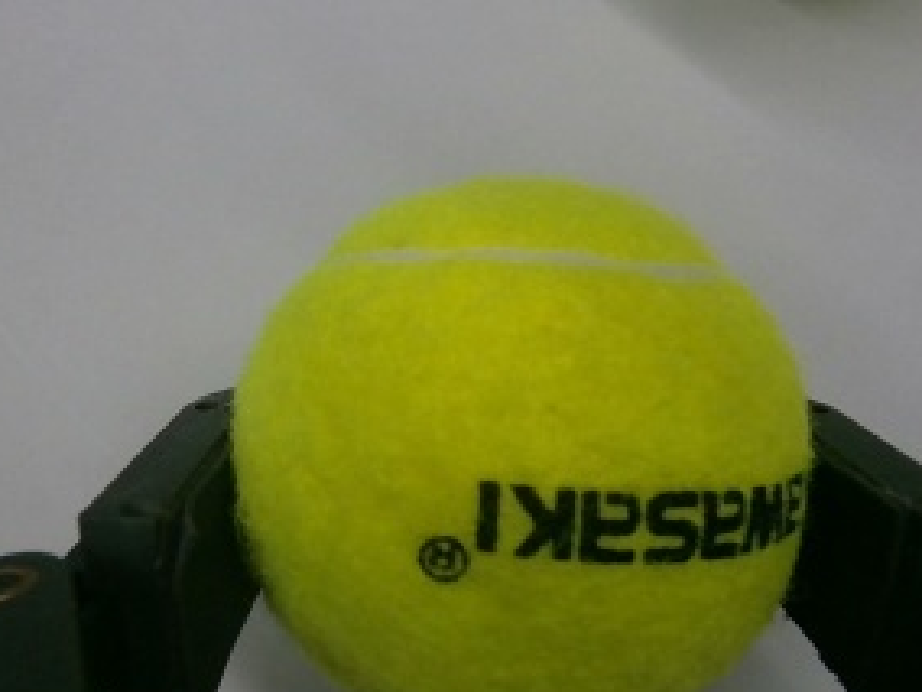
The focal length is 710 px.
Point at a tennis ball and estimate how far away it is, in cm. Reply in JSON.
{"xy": [524, 456], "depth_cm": 5.7}
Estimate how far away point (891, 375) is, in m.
0.128
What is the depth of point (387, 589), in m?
0.062
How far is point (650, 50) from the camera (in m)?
0.151
